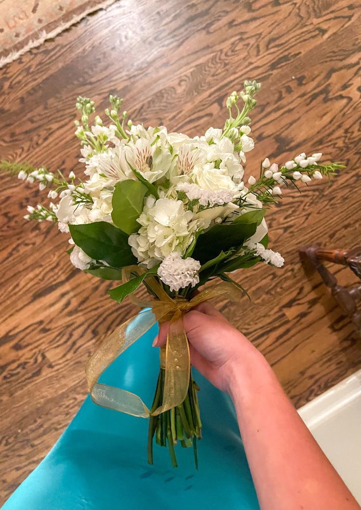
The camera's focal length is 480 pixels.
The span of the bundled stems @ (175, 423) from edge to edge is 6 cm.
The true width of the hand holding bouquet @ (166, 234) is 26 cm.
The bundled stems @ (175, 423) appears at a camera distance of 56 cm.
